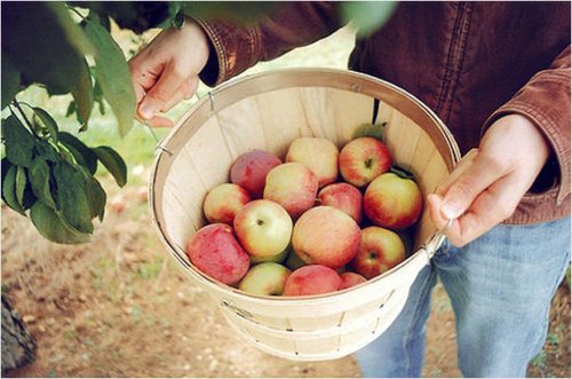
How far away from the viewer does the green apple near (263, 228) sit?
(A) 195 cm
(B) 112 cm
B
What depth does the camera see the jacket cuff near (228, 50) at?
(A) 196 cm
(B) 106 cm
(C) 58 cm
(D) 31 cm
B
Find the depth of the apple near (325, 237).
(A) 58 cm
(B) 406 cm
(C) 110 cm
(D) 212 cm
C
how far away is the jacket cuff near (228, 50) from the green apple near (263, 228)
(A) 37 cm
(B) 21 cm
B
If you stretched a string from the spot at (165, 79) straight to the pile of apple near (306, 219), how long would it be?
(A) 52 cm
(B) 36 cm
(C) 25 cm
C
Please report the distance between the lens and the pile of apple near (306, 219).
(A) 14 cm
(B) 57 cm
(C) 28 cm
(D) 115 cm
D
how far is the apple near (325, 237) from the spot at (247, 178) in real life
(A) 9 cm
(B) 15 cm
B
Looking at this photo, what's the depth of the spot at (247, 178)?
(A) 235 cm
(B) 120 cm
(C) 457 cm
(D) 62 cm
B
